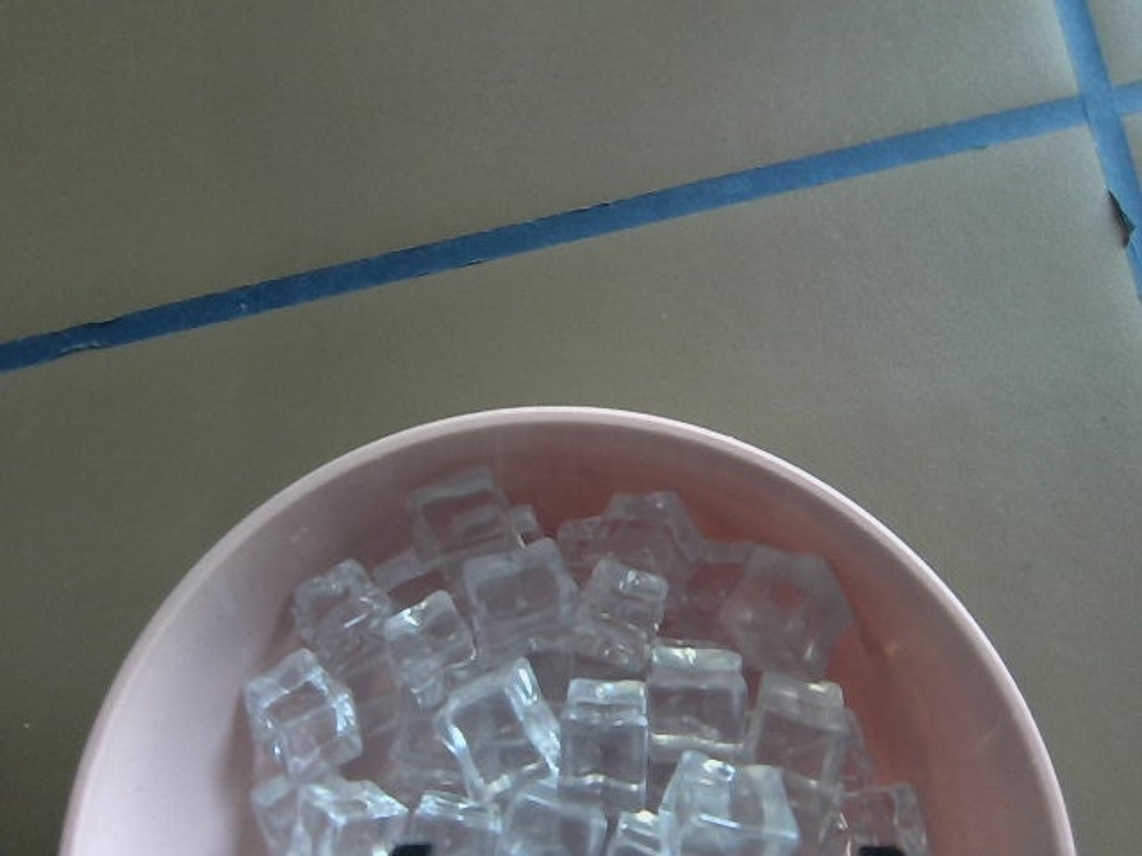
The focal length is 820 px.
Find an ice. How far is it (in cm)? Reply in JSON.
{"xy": [304, 714], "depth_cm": 20.6}
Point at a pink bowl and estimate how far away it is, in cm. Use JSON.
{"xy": [165, 771], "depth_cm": 18.8}
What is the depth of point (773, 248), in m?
0.270
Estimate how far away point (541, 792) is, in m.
0.195
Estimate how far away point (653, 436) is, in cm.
17.0
